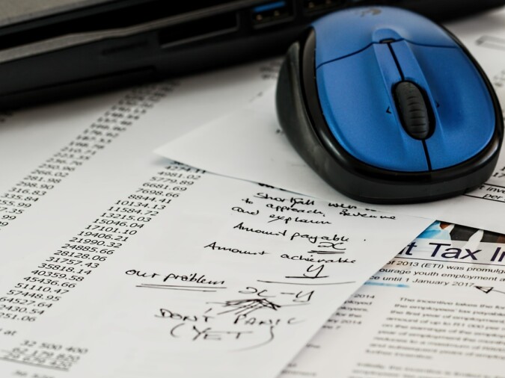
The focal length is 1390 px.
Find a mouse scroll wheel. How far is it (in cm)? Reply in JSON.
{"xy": [413, 110], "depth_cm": 39.5}
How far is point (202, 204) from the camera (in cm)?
40.6
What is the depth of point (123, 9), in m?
0.450
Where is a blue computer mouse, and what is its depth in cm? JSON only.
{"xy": [389, 106], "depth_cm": 39.6}
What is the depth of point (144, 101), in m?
0.477
